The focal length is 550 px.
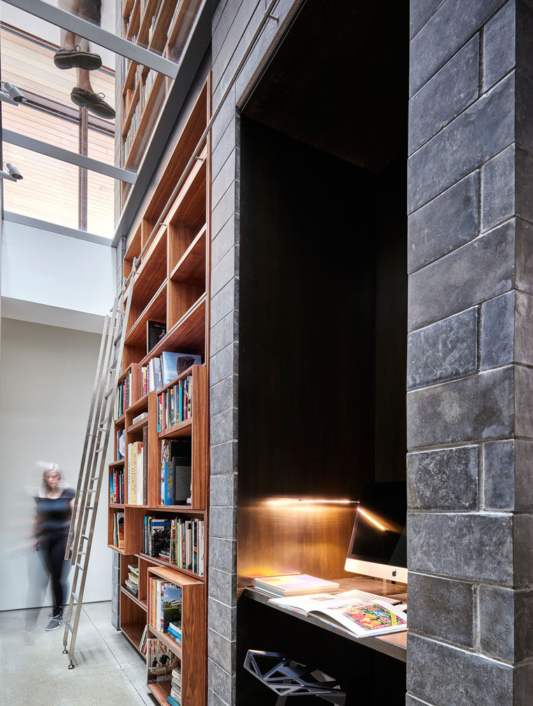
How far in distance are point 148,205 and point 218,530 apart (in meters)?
2.40

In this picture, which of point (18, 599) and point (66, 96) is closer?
point (66, 96)

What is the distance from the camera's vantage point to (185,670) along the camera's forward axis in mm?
2055

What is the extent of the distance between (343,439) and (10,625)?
365cm

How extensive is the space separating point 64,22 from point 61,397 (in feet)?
11.1

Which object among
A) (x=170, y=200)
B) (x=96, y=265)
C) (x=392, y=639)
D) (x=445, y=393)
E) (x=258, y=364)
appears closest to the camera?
(x=445, y=393)

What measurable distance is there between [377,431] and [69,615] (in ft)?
9.26

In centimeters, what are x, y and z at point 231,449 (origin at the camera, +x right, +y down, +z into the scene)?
(-12, 34, 193)

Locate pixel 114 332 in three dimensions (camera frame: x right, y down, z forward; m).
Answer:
(-1.15, -0.16, 4.17)

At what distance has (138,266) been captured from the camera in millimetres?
3765

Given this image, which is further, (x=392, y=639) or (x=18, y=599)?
(x=18, y=599)

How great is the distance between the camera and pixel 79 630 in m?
4.12

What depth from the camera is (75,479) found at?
5.21 m

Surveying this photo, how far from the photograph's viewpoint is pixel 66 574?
493 centimetres

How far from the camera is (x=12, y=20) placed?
287 centimetres

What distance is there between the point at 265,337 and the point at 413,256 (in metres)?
1.00

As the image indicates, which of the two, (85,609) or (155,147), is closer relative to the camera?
(155,147)

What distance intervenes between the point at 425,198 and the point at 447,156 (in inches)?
3.3

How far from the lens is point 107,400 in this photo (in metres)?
4.24

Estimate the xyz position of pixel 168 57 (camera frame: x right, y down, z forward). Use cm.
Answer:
(-49, -148, 276)

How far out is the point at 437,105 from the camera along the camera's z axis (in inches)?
41.4

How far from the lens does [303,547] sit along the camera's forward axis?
1.99 m

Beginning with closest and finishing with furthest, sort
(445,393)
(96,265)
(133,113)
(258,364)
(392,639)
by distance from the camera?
(445,393) → (392,639) → (258,364) → (133,113) → (96,265)
